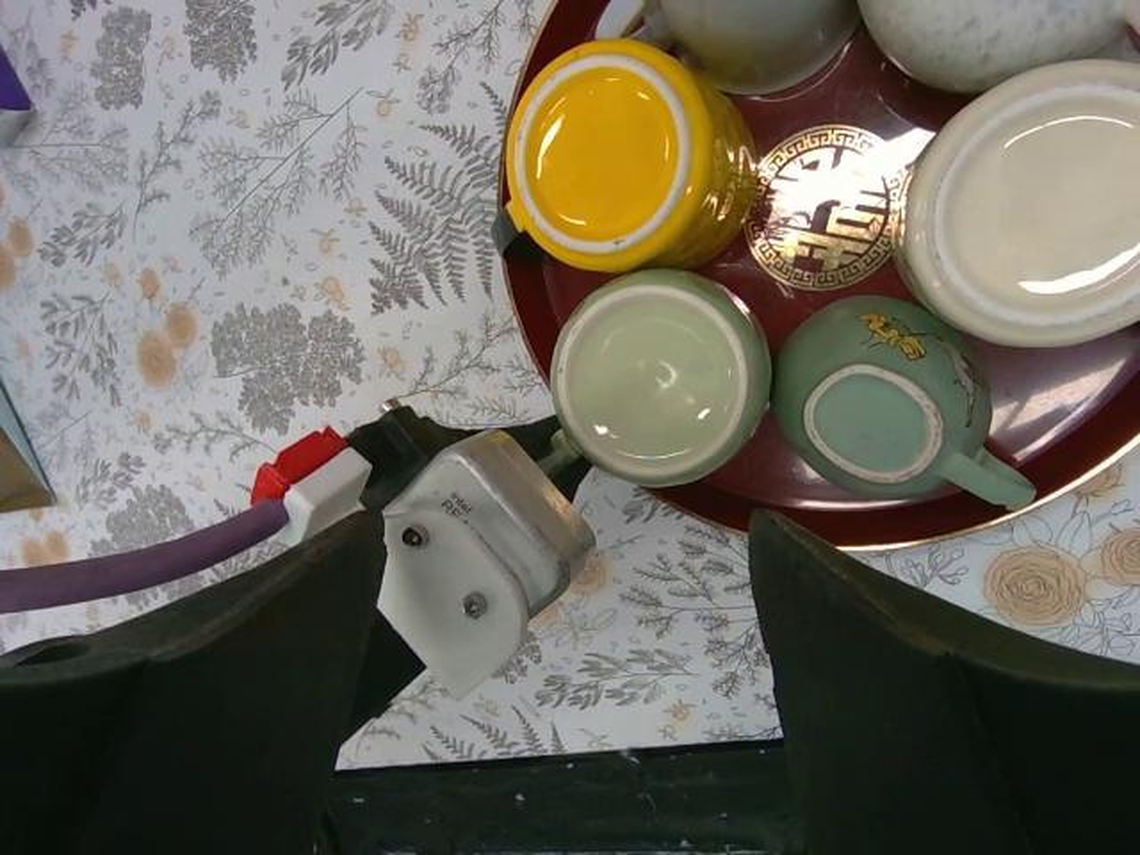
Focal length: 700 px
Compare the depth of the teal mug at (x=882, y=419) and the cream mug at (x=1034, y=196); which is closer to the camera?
The cream mug.

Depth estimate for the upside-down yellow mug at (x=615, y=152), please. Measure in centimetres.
25.4 cm.

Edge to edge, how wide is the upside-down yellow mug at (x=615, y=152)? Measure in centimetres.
10.6 cm.

